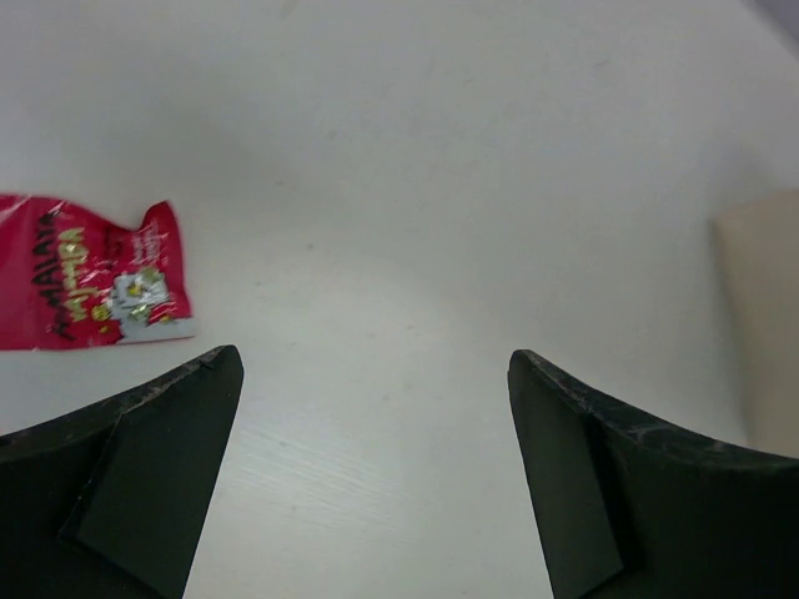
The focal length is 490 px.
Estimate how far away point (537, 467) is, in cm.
12.0
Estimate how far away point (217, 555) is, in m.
0.317
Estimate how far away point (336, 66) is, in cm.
33.0
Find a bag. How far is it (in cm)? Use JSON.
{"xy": [762, 325], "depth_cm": 46.7}
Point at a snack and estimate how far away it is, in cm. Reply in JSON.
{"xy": [94, 287], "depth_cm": 27.9}
